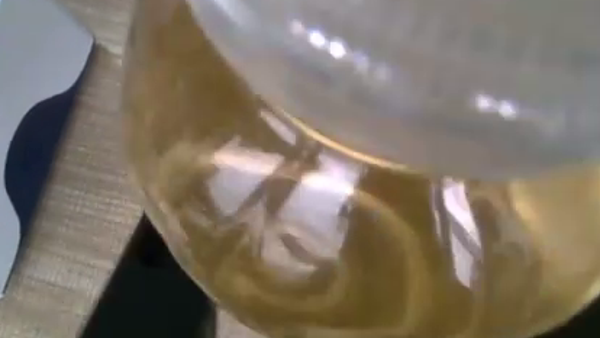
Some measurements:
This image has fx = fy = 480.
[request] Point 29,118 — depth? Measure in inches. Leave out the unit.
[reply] 6.1
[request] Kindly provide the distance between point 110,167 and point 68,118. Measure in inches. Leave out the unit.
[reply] 1.0
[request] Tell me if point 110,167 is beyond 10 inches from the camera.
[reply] No
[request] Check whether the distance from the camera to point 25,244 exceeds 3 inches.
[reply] Yes
